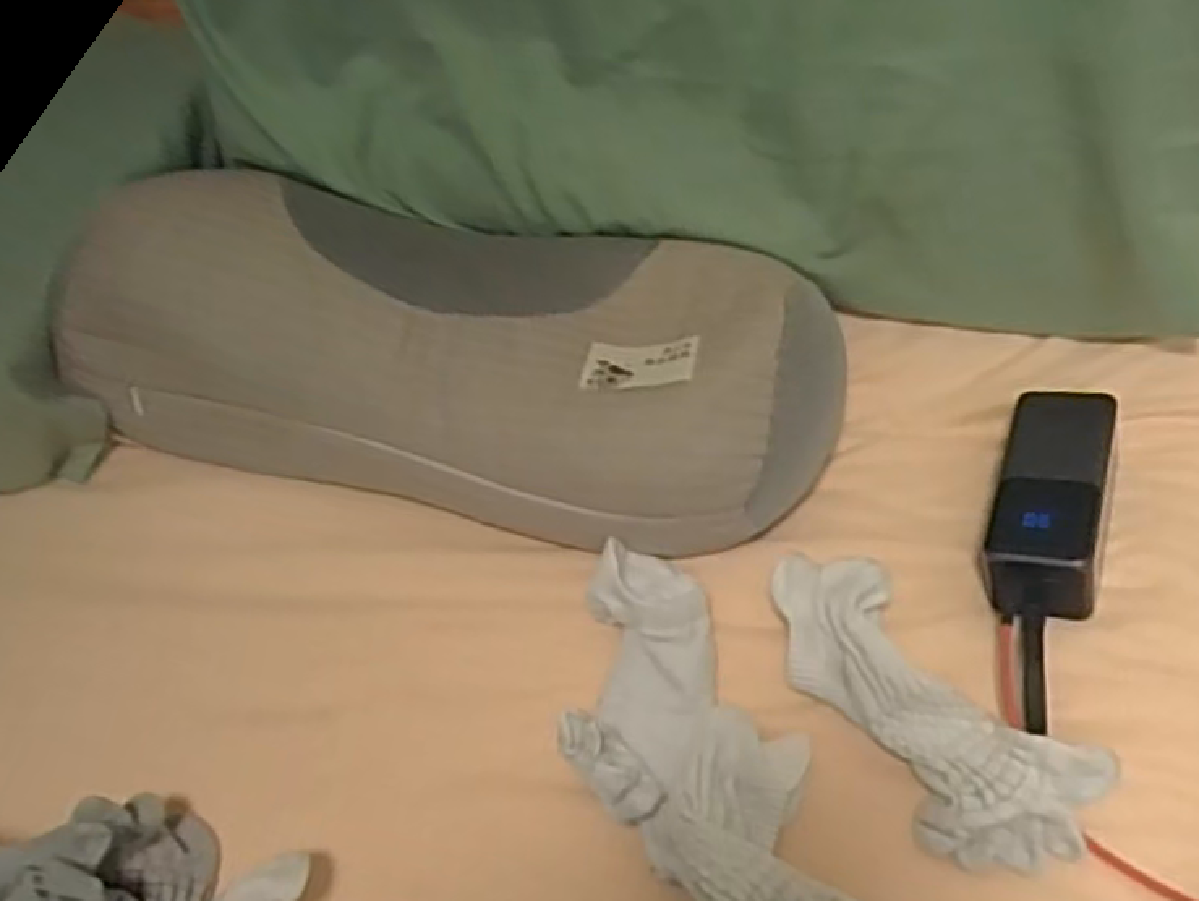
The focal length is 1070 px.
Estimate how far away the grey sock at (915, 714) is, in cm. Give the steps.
Endpoints: (769, 590), (1083, 846)
Actual size: about 19.6 cm
Size in the image = sqrt((1083 - 769)^2 + (846 - 590)^2) = 405 px
Distance = focal length * actual size / size in the image = 1070 * 19.6 / 405 = 51.8 cm
